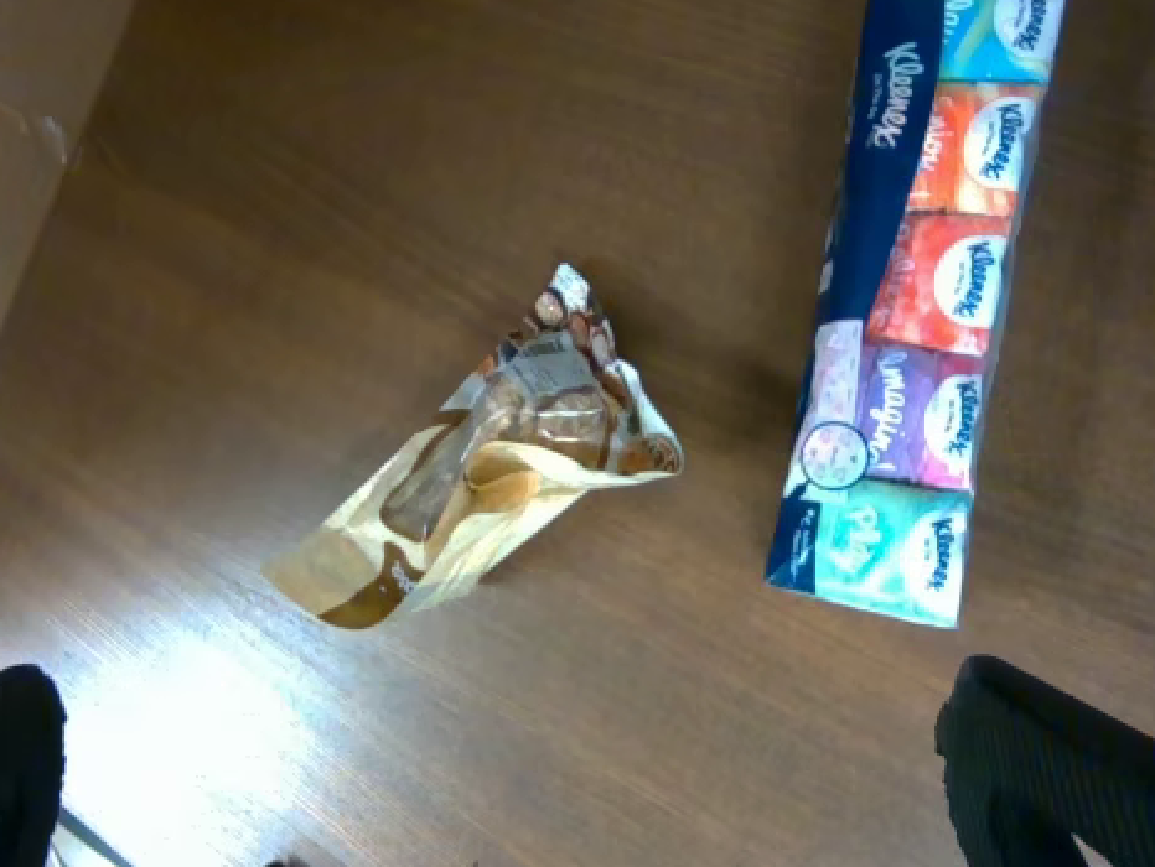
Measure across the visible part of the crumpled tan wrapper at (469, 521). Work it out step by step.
Physical size ≈ 17.3 cm
Endpoints: (369, 626), (624, 362)
Size in pixels = √((624 − 369)² + (626 − 362)²) = 367 px
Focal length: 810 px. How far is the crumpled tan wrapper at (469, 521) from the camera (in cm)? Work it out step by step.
Depth = focal length × physical size ÷ size in pixels = 810 × 17.3 ÷ 367 = 38.2 cm
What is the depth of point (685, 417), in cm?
40.0
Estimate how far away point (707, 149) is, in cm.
40.9
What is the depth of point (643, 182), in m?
0.418
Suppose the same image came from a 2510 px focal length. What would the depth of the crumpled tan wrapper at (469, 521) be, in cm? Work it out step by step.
Depth = focal length × physical size ÷ size in pixels = 2510 × 17.3 ÷ 367 = 118.3 cm
